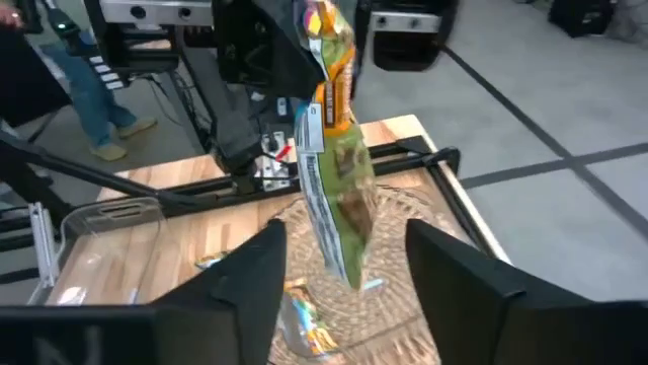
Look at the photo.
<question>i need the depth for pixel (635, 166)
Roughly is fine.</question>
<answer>About 1.7 meters</answer>
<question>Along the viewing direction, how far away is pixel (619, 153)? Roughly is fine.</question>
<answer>About 1.8 meters</answer>
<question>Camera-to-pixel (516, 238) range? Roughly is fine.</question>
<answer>About 1.5 meters</answer>
